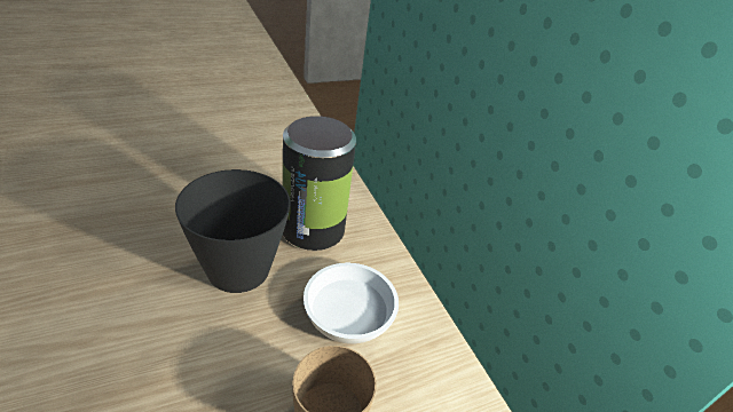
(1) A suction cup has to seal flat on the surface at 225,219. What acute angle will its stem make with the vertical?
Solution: 77°
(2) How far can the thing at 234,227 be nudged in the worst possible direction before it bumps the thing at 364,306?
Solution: 3.7cm
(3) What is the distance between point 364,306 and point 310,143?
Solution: 15.3cm
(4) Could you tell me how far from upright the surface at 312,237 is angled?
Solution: 0°
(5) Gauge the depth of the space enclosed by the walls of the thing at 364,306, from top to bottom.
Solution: 1.4cm
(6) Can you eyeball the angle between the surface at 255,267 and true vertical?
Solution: 13°
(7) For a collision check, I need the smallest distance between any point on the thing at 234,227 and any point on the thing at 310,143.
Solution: 1.0cm
